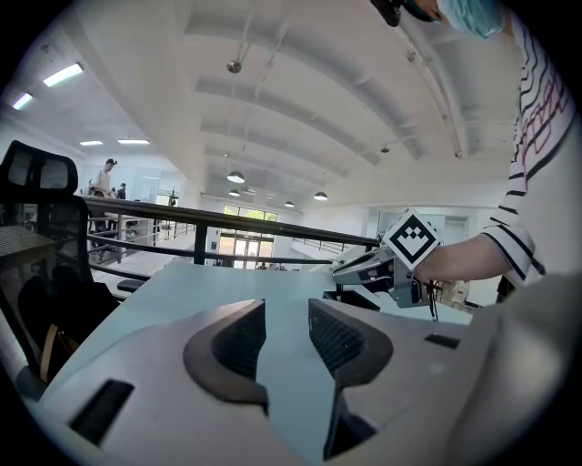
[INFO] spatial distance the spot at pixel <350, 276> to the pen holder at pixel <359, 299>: 0.3 ft
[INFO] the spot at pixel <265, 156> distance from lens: 15.6 ft
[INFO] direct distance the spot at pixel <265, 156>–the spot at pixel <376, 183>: 14.5 ft
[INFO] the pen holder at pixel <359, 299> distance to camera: 0.9 ft
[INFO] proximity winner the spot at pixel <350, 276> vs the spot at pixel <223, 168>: The spot at pixel <350, 276>
